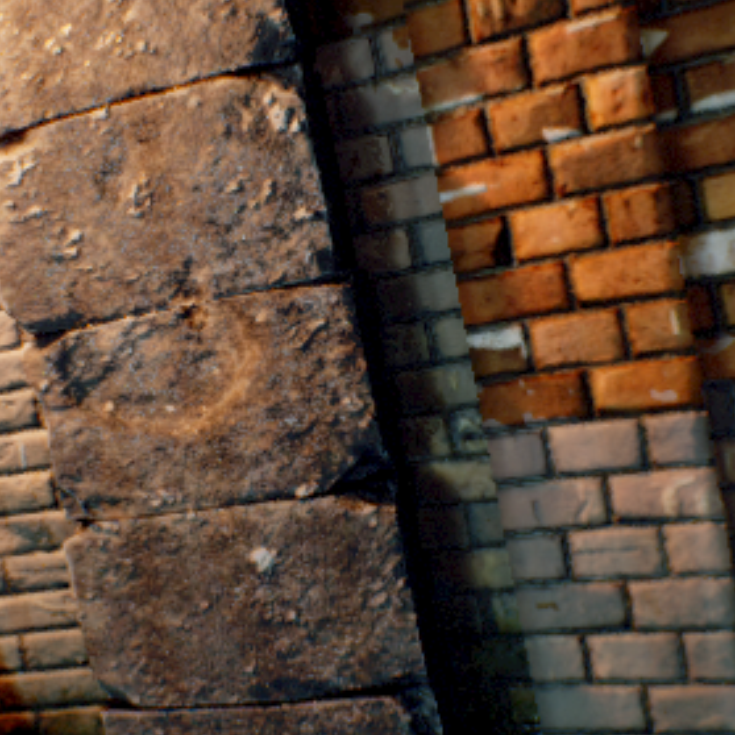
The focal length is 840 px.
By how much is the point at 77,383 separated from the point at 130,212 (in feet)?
1.14

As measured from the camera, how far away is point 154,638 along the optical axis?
164 centimetres

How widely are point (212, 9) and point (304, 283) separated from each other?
1.66 ft

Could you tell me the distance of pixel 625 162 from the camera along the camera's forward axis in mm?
1384

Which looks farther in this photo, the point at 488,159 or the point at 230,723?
the point at 230,723

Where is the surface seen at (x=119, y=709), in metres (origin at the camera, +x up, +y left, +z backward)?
(-0.68, 0.50, -1.69)

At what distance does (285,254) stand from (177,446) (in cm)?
42

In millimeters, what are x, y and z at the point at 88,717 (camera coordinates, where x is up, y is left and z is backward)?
(-792, 643, -1917)

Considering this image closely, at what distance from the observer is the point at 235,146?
1.45 metres

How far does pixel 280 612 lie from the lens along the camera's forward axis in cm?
158

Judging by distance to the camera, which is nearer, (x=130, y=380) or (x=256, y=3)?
(x=256, y=3)

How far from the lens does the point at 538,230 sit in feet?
4.72

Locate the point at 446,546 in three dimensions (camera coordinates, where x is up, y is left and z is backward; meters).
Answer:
(-0.35, -0.15, -1.70)

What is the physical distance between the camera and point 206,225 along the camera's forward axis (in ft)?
4.86

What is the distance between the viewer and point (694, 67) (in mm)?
1471

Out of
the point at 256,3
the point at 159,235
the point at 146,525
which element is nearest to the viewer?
the point at 256,3

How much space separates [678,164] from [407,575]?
0.86 metres

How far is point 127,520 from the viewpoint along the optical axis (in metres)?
1.61

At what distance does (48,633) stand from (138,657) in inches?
14.4

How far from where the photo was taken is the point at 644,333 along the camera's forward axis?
1.43 m

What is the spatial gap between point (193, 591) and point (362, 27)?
1.11m

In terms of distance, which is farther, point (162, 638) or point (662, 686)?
point (162, 638)

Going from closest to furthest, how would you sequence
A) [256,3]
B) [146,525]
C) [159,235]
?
[256,3] < [159,235] < [146,525]
